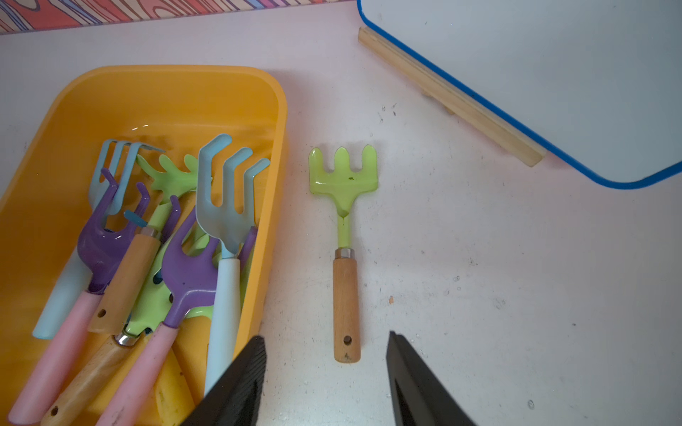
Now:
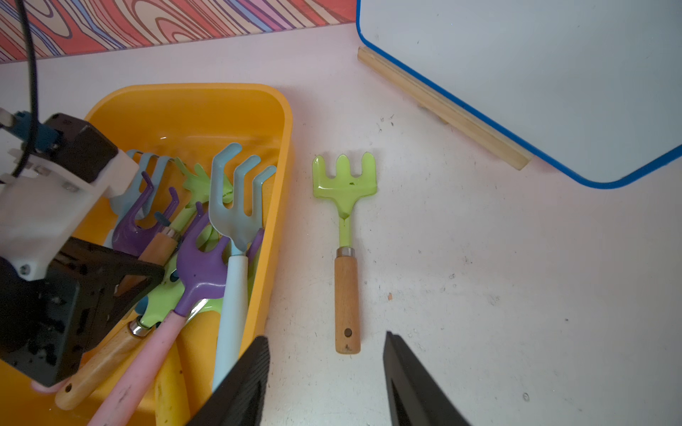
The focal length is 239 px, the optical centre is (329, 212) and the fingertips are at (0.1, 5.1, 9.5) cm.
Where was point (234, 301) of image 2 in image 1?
[226, 307]
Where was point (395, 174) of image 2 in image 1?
[397, 169]
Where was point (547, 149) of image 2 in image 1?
[562, 146]
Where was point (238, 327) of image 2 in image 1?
[230, 335]
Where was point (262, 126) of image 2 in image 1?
[253, 115]
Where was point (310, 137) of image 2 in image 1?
[306, 127]
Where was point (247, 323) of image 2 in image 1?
[239, 330]
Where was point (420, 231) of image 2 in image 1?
[423, 230]
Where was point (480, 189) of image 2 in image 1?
[487, 186]
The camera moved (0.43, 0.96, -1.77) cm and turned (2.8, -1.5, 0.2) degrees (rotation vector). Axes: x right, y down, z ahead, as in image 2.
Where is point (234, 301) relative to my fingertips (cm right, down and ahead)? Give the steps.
Same point in image 1: (226, 307)
Lens distortion: small
Without the rotation = (226, 307) rotated by (-2.8, 1.5, -0.2) degrees = (232, 320)
Shift in y = 320 - 301 = 19 px
Pixels from centre = 320 - 212 = 108 px
Depth = (focal length · move down - pixels from centre · move ahead) / shift = (239 · 0.96 - 108 · (-1.77)) / 19 = (229.44 - (-191.16)) / 19 = 420.6 / 19 = 22.1 cm
Right of the camera ≈ -8.8 cm
Down from the camera ≈ 7.7 cm
Offset = (right, down, depth) - fingertips = (-8.8, 7.7, 22.1) - (0.1, 5.1, 9.5) = (-8.9, 2.6, 12.6) cm
Between the fingers? no
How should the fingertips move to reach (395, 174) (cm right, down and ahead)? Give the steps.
Same point in image 1: (397, 169)
Lens distortion: small
Without the rotation = (397, 169) rotated by (-2.8, 1.5, -0.2) degrees = (403, 180)
Shift in x = 403 - 395 = 8 px, too small to triangulate
Depth ≈ 27.6 cm
Right of the camera ≈ 7.5 cm
Down from the camera ≈ -4.1 cm
Offset = (right, down, depth) - fingertips = (7.5, -4.1, 27.6) - (0.1, 5.1, 9.5) = (7.4, -9.2, 18.1) cm
Between the fingers? no
